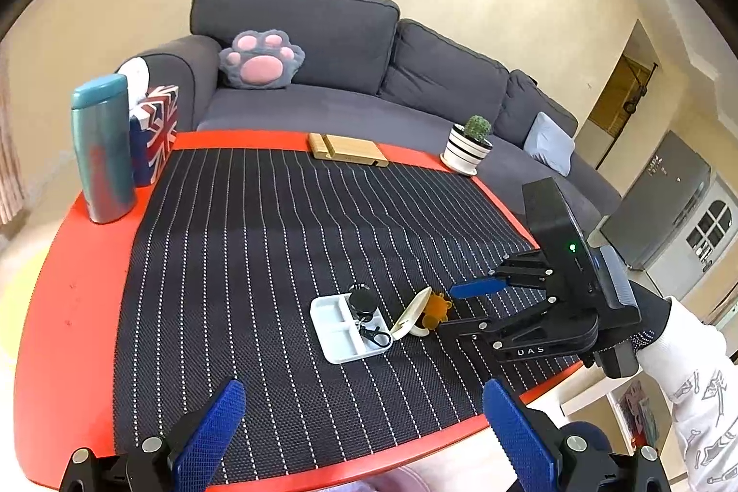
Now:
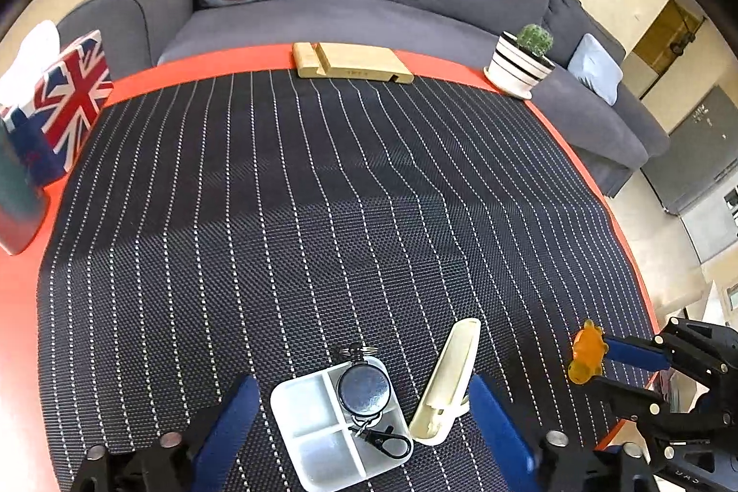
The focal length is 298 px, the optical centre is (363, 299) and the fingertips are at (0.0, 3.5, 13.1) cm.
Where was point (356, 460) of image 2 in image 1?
[356, 346]
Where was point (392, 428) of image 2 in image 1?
[379, 328]
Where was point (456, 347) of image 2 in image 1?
[416, 302]
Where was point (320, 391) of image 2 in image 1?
[337, 306]
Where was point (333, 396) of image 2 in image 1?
[345, 308]
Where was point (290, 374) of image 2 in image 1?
[319, 296]
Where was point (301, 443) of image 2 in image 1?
[325, 333]
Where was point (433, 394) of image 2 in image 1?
[402, 320]
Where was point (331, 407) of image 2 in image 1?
[342, 316]
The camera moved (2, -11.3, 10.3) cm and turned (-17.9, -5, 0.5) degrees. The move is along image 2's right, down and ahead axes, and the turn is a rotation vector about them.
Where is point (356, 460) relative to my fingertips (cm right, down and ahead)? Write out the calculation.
Same point in image 1: (356, 346)
Lens distortion: too large to triangulate
Depth by eye ~ 12.6 cm
Right of the camera ~ -0.4 cm
Down from the camera ~ 7.6 cm
Offset = (right, down, depth) - fingertips = (-0.4, 7.6, 12.6) - (0.0, 3.5, 13.1) = (-0.4, 4.1, -0.5) cm
Would the fingertips close on that exact spot? no
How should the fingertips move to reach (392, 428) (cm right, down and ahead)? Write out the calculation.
Same point in image 1: (379, 328)
Lens distortion: small
With the camera's turn undone = (379, 328) rotated by (17.9, 5, -0.5) degrees = (406, 233)
Shift in y = 233 - 428 = -195 px
Pixels from centre = 233 - 299 = -66 px
Depth = (focal length * move down - pixels from centre * move ahead) / shift = (298 * (-11.3) - (-66) * 10.3) / (-195) = (-3367.4 - (-679.8)) / (-195) = -2687.6 / (-195) = 13.8 cm
Right of the camera ~ 1.4 cm
Down from the camera ~ 6.4 cm
Offset = (right, down, depth) - fingertips = (1.4, 6.4, 13.8) - (0.0, 3.5, 13.1) = (1.4, 2.9, 0.7) cm
Would the fingertips close on that exact spot? no
